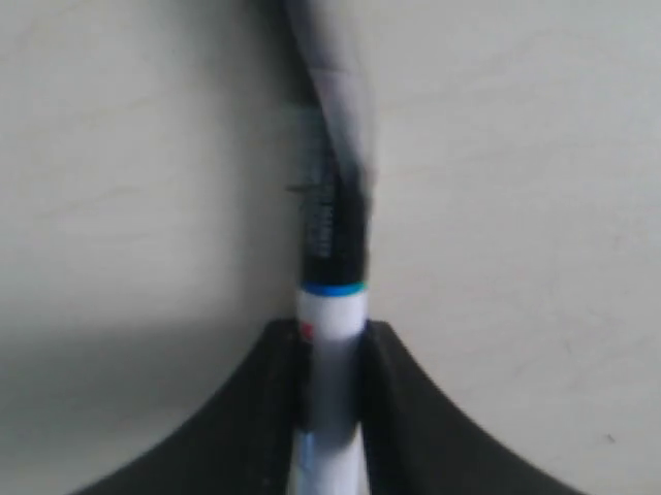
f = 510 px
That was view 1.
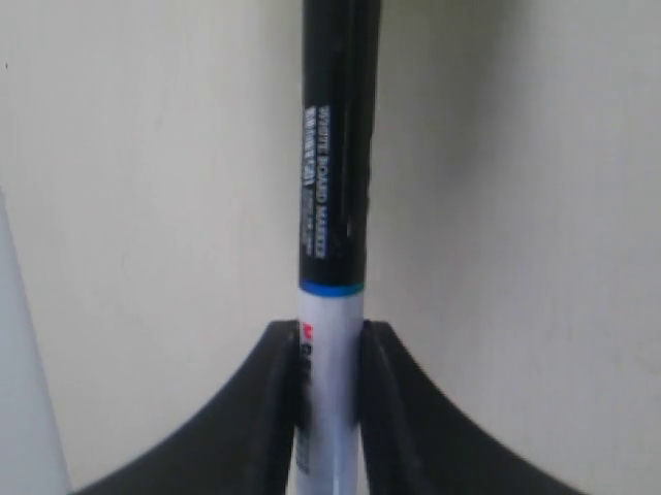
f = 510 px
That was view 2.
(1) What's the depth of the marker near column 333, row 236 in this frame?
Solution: 92 mm
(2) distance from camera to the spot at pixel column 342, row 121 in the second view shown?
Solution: 88 mm
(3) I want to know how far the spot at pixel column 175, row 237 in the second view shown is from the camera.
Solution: 203 mm
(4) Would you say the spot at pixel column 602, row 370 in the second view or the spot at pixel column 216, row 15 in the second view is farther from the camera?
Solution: the spot at pixel column 216, row 15 in the second view
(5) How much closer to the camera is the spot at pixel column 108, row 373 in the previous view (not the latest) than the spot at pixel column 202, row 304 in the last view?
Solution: 83 mm
